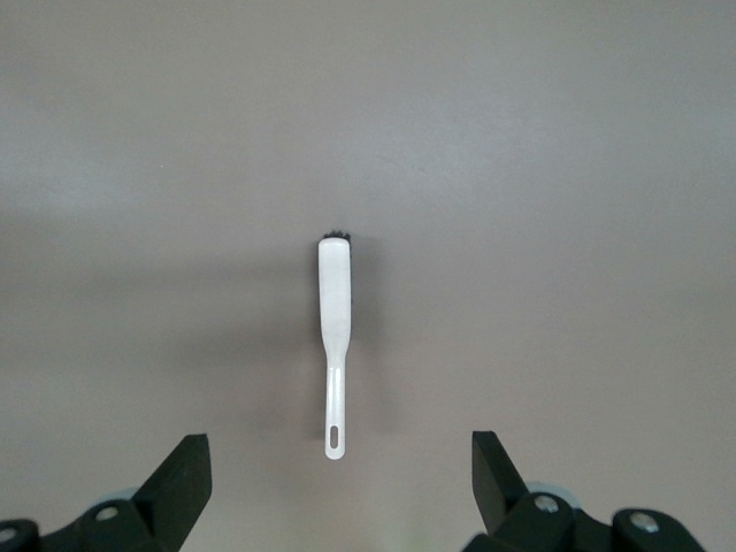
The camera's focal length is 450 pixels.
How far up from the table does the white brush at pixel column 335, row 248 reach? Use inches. 2.3
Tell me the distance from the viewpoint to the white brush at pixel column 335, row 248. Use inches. 21.7
